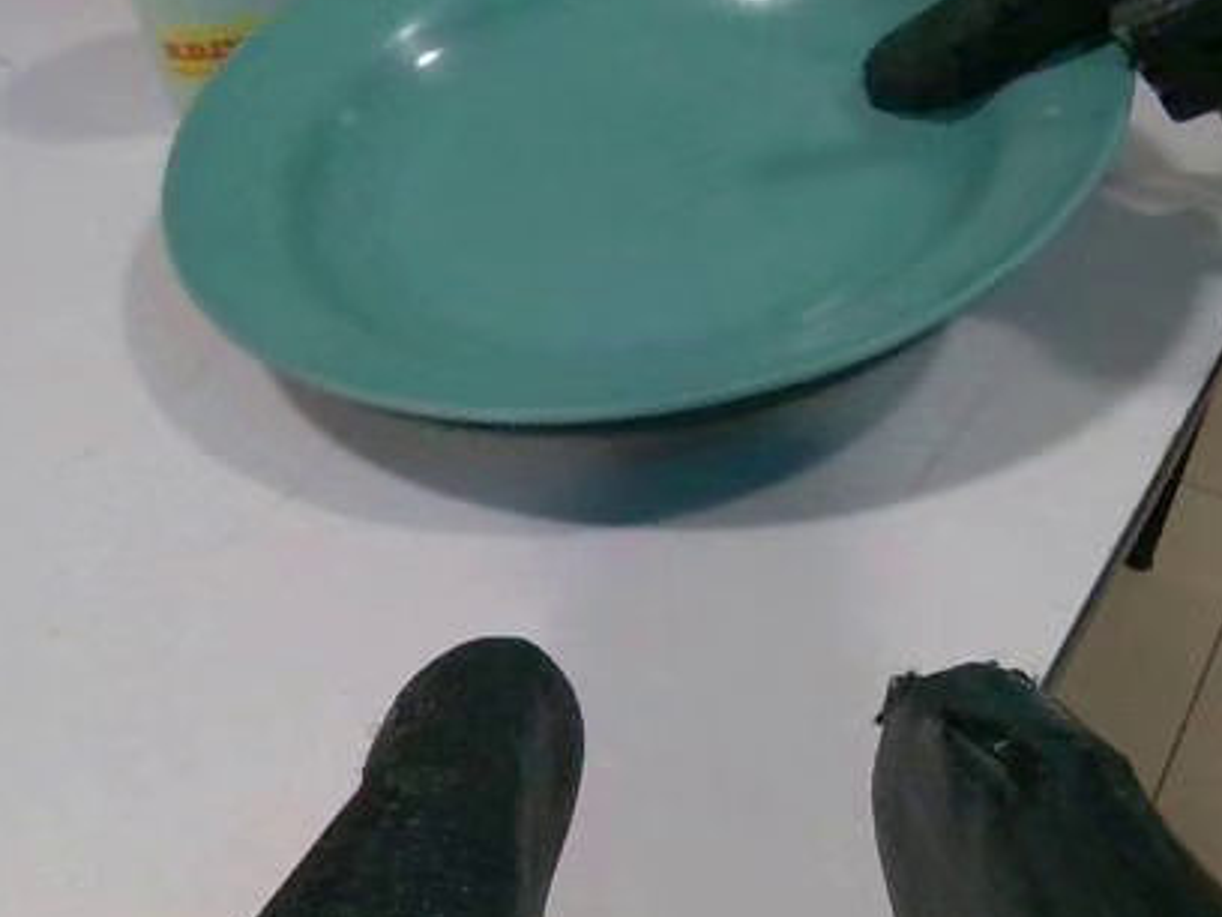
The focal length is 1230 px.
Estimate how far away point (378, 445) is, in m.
0.267
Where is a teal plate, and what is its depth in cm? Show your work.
Position in the image: (561, 166)
Edges: (175, 152), (1112, 152)
Apparent span = 1112 - 175 = 937 px
Actual span ~ 22.2 cm
Distance = focal length * actual span / apparent span = 1230 * 22.2 / 937 = 29.1 cm
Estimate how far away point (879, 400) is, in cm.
26.3
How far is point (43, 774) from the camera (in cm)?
21.9
